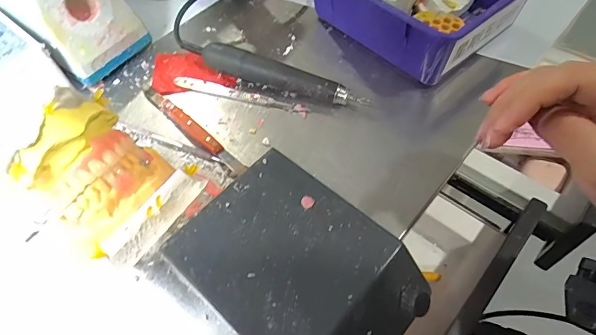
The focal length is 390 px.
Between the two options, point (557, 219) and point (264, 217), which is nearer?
point (264, 217)

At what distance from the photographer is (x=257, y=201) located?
0.675 ft

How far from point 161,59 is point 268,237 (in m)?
0.281

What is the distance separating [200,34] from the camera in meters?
0.424

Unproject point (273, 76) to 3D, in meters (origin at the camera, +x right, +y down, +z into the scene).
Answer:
(-0.023, -0.083, 0.357)

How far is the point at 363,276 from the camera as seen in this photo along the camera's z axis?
0.182 m

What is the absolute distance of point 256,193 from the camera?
0.208 meters

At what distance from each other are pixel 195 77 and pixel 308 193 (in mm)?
226

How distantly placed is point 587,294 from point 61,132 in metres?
0.321

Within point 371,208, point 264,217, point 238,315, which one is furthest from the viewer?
point 371,208

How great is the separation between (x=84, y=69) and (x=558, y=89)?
14.85 inches

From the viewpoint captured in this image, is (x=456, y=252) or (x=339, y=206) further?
(x=456, y=252)

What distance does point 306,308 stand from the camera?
0.575ft

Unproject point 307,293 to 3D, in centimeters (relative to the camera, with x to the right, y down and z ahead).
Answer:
(0.4, 5.8, 17.9)

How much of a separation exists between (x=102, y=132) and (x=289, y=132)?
16.5 cm

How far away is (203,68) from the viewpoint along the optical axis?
0.382 meters

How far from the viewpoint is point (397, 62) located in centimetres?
36.5

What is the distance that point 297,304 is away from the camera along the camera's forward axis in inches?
6.95

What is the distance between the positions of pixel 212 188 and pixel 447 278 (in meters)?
0.272

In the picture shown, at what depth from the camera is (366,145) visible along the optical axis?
12.91 inches

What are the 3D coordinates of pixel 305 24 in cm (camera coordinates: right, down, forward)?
(0.8, -15.5, 42.2)

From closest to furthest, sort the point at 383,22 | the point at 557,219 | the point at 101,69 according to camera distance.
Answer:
1. the point at 383,22
2. the point at 101,69
3. the point at 557,219

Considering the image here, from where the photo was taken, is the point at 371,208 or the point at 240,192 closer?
the point at 240,192
